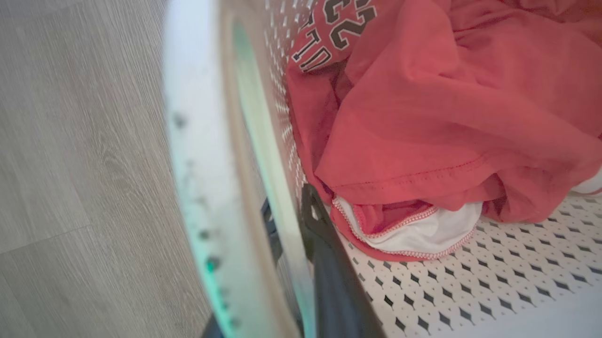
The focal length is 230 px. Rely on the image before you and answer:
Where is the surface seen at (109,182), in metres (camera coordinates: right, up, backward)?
(-0.290, -0.034, -0.341)

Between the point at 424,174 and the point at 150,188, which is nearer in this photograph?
the point at 424,174

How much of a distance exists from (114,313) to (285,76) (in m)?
0.490

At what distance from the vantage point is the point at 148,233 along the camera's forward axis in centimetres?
35.4

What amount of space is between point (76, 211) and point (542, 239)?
0.555m

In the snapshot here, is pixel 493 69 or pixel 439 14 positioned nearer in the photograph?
pixel 439 14

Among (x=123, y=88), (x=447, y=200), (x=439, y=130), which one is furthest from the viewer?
(x=123, y=88)

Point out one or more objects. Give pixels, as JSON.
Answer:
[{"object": "white handle", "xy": [198, 154]}]

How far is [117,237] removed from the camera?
35.2 centimetres

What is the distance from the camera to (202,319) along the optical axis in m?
0.379

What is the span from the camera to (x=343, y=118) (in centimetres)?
12.7

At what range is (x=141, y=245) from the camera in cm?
35.6

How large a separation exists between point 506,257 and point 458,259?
3.3cm

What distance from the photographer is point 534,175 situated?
0.470 ft

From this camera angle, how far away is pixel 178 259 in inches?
14.27

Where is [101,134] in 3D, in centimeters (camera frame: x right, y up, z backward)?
(-29.6, 3.9, -33.3)

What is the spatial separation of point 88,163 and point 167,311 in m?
0.271

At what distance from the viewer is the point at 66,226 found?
1.126ft
